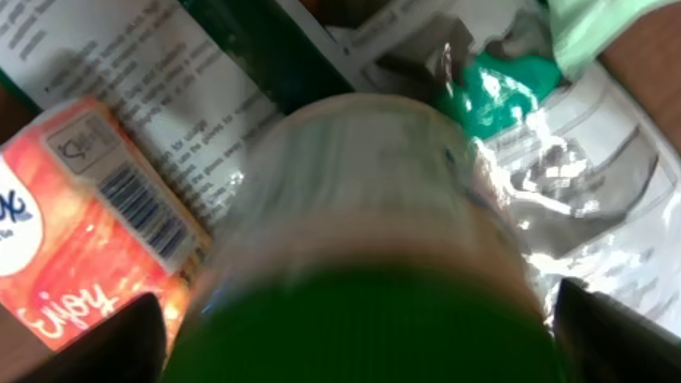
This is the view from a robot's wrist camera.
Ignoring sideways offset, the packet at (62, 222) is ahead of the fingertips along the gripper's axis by 0.9 inches.
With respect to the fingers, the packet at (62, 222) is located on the left.
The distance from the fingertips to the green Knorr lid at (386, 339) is 1.7 inches.
